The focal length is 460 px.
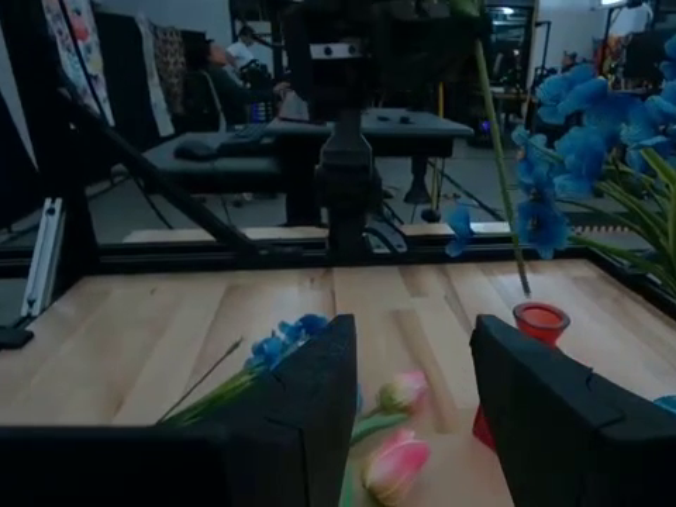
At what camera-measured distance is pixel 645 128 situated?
0.580ft

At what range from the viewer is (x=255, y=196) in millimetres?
988

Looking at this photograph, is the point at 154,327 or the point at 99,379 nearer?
the point at 99,379

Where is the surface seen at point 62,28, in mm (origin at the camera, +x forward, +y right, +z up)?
(555, -317, 260)

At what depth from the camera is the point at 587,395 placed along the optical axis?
6.4 centimetres

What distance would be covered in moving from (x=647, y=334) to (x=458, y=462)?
11.51 inches

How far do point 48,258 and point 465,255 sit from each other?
0.526 m

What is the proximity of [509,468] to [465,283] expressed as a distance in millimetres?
517

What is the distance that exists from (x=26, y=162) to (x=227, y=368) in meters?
3.600

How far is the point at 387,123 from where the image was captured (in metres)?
1.038

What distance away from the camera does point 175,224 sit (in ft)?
2.510

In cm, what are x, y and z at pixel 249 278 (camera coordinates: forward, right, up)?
(61.1, -11.4, -3.2)

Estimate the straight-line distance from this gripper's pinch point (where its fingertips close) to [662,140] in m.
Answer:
0.142

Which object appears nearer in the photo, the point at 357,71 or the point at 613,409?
the point at 613,409

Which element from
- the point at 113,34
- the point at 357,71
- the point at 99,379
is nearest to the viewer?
the point at 357,71

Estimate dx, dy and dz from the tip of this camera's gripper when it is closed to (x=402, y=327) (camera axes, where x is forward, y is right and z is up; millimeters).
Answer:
(379, 50, -60)

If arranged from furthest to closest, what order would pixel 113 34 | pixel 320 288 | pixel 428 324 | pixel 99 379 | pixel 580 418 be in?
1. pixel 113 34
2. pixel 320 288
3. pixel 428 324
4. pixel 99 379
5. pixel 580 418

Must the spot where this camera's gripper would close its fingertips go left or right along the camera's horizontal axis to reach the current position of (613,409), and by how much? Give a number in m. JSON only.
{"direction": "right", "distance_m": 0.019}

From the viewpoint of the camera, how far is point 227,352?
0.454m

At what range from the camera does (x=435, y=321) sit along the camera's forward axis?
49.8 centimetres

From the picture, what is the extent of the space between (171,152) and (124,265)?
50.2cm

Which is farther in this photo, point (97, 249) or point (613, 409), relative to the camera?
point (97, 249)

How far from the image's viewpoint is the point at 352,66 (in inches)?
12.86

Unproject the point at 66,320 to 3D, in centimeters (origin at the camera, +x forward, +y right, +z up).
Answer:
(51.7, -29.1, -7.2)

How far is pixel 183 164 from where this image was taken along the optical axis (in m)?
0.981

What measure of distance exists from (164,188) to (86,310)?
0.172 metres

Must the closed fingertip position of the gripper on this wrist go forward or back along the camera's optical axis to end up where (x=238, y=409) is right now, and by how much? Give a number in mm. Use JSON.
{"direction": "back", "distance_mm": 45}
